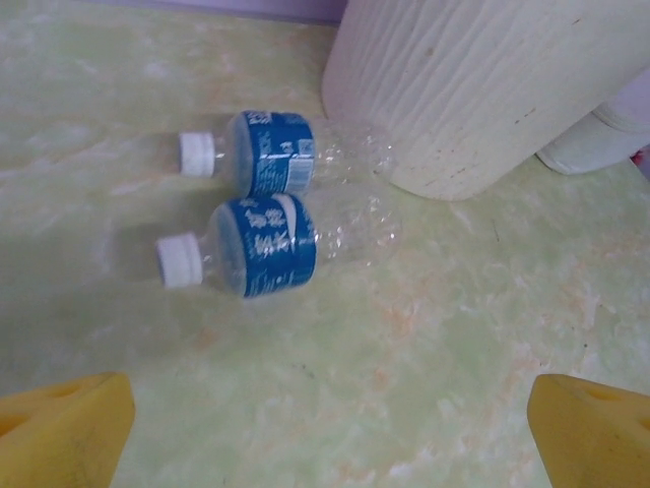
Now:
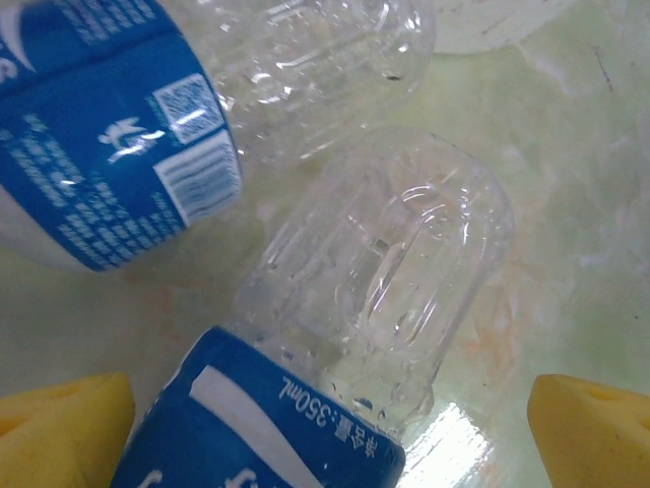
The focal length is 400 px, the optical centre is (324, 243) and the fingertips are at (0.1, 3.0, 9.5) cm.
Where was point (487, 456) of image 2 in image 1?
[380, 370]
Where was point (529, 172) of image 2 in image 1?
[441, 256]
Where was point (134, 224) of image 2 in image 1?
[275, 174]
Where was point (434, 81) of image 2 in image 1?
[400, 200]
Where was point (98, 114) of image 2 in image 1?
[282, 138]
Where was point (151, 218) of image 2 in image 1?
[280, 175]
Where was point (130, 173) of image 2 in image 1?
[282, 157]
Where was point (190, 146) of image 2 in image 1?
[301, 158]
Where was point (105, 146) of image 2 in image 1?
[280, 148]
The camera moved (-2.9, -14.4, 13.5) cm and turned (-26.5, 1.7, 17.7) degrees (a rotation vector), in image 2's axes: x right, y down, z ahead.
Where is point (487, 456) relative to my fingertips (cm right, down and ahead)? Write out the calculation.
Same point in image 1: (380, 370)
Lens distortion: small
Without the rotation = (380, 370) rotated by (26.5, -1.7, -17.7) degrees = (373, 163)
Disparity in y = 163 - 456 = -293 px
Pixels from centre = 163 - 243 = -80 px
Depth = (focal length * move down - pixels from centre * move ahead) / disparity = (400 * (-14.4) - (-80) * 13.5) / (-293) = (-5760 - (-1080)) / (-293) = -4680 / (-293) = 16.0 cm
Right of the camera = (x - centre x) * depth / focal length = (487 - 324) * 16.0 / 400 = 6.5 cm
Down from the camera = (y - centre y) * depth / focal length = (456 - 243) * 16.0 / 400 = 8.5 cm
Offset = (right, down, depth) - fingertips = (6.5, 8.5, 16.0) - (0.1, 3.0, 9.5) = (6.4, 5.5, 6.5) cm
Between the fingers? no
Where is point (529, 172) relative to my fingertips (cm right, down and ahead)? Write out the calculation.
Same point in image 1: (441, 256)
Lens distortion: small
Without the rotation = (441, 256) rotated by (26.5, -1.7, -17.7) degrees = (409, 23)
Disparity in y = 23 - 172 = -149 px
Pixels from centre = 23 - 243 = -220 px
Depth = (focal length * move down - pixels from centre * move ahead) / disparity = (400 * (-14.4) - (-220) * 13.5) / (-149) = (-5760 - (-2970)) / (-149) = -2790 / (-149) = 18.7 cm
Right of the camera = (x - centre x) * depth / focal length = (529 - 324) * 18.7 / 400 = 9.6 cm
Down from the camera = (y - centre y) * depth / focal length = (172 - 243) * 18.7 / 400 = -3.3 cm
Offset = (right, down, depth) - fingertips = (9.6, -3.3, 18.7) - (0.1, 3.0, 9.5) = (9.5, -6.3, 9.2) cm
Between the fingers? no
